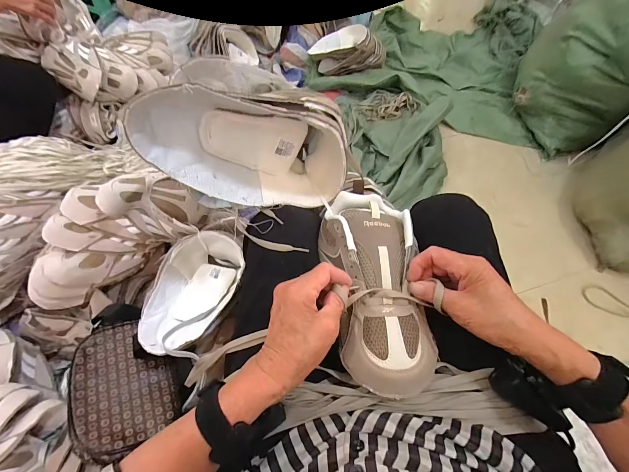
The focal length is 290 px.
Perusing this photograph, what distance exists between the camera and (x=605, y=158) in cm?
90.1

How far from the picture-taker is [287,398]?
312 mm

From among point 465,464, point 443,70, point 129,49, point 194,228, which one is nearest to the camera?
point 465,464

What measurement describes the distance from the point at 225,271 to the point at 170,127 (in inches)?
12.99

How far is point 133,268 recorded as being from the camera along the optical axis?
64.9 cm

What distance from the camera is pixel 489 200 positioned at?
3.490ft

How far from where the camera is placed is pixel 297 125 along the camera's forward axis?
14.75 inches

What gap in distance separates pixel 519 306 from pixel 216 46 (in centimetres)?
142.4

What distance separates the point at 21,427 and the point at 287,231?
0.550 meters

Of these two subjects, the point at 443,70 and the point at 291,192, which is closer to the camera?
the point at 291,192

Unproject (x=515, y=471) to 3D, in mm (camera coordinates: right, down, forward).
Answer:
(177, 207, 253)

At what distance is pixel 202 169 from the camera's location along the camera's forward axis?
13.73 inches

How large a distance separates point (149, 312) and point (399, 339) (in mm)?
441

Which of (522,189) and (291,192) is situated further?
(522,189)

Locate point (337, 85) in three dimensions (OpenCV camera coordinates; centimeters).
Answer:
(10.3, -65.9, 126.3)

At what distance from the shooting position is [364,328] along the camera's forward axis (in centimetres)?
30.7

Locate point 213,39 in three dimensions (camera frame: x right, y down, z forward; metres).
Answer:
(-0.443, -0.864, 1.266)

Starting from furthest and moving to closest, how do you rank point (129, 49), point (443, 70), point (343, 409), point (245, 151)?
1. point (443, 70)
2. point (129, 49)
3. point (245, 151)
4. point (343, 409)

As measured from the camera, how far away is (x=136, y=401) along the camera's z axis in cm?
50.0

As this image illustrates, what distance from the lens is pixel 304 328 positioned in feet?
0.840

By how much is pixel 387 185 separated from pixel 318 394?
0.731 m

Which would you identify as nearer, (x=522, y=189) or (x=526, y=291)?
(x=526, y=291)

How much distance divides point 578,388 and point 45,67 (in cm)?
134.4
